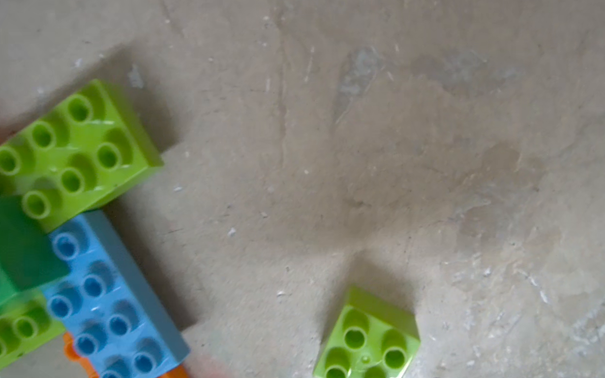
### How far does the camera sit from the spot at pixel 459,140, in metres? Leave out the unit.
0.121

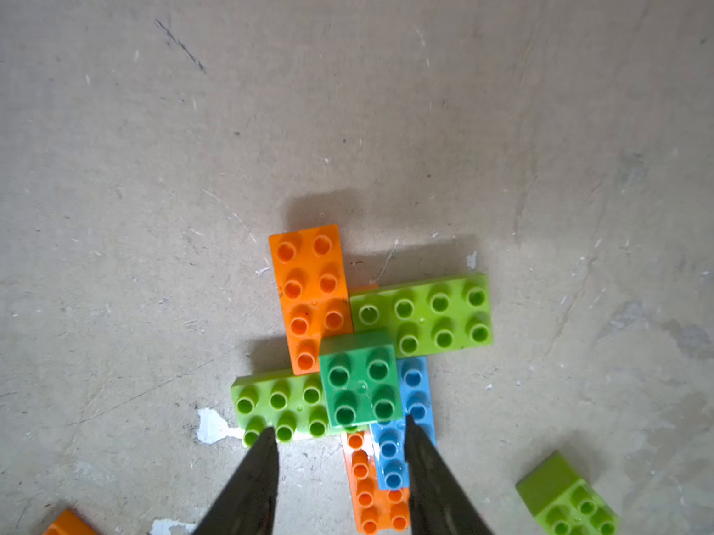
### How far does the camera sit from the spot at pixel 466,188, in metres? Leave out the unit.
0.159

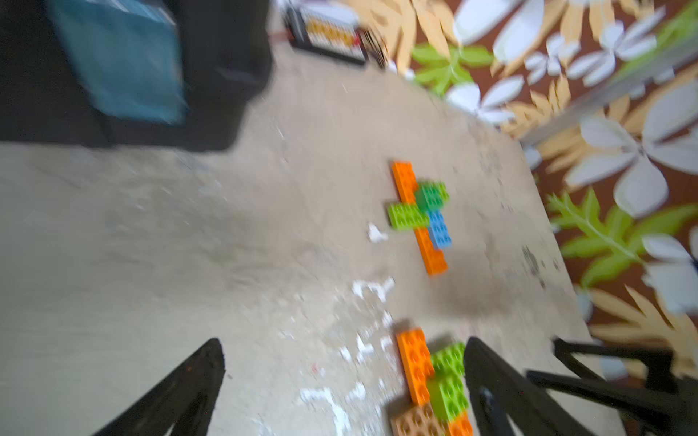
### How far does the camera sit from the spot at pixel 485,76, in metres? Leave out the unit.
0.555

